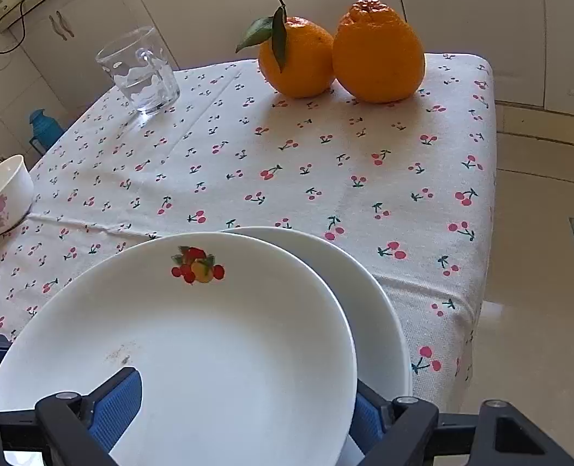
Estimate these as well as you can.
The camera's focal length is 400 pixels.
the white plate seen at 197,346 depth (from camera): 6.9in
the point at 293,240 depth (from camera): 7.9in
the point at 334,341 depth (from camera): 5.2in
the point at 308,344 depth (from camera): 5.7in
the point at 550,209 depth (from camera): 33.4in
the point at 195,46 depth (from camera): 50.1in
